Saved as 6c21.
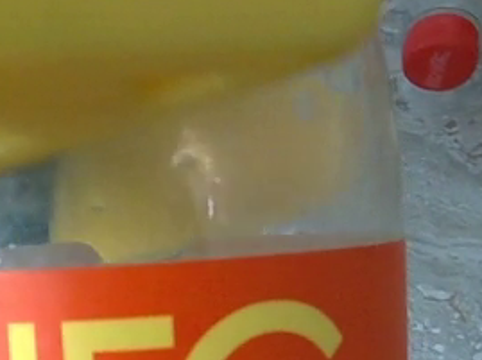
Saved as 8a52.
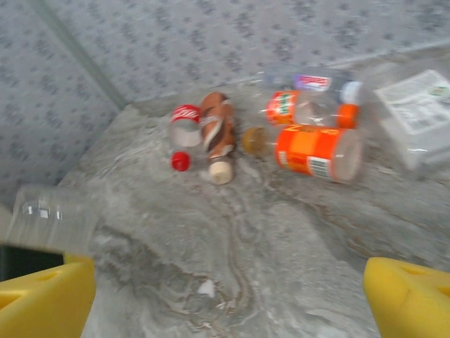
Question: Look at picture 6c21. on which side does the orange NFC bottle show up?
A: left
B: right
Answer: A

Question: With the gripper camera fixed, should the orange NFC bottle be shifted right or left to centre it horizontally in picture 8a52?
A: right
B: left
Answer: B

